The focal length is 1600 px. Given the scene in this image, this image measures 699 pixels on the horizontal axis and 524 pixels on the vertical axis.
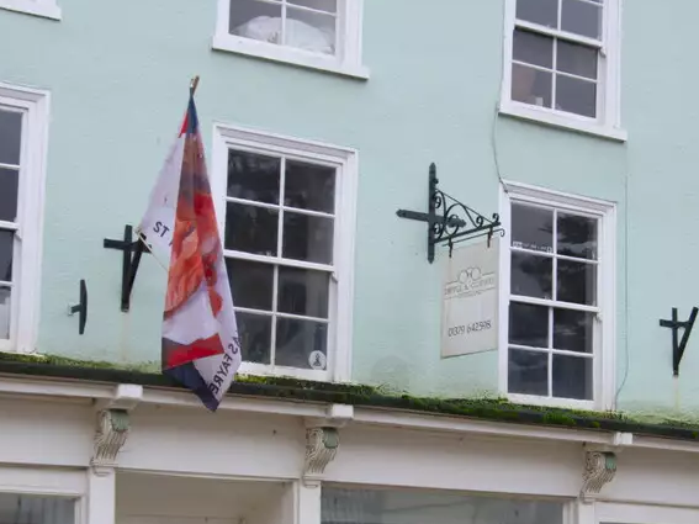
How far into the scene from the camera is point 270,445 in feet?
36.0

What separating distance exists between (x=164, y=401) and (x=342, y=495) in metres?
1.81

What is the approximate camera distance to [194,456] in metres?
10.7

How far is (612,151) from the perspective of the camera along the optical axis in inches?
517

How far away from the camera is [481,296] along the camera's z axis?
11.0 m

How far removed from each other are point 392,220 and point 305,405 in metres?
1.78

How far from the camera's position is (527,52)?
12981 millimetres

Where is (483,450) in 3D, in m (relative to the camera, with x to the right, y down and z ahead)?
(1.00, 1.40, 11.83)

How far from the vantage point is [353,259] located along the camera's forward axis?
38.2 ft

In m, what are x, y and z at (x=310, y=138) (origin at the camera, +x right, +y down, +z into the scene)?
(-0.27, -0.88, 11.63)

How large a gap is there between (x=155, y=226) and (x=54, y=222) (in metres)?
0.96

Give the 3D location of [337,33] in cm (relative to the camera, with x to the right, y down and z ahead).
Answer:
(-8, -167, 1203)

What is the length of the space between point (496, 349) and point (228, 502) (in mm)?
2224

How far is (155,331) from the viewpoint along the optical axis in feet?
35.3

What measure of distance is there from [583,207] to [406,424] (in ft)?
8.91

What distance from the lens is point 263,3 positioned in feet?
38.7

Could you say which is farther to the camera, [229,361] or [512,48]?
[512,48]

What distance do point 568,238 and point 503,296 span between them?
0.93m

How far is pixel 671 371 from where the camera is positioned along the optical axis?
42.6 feet
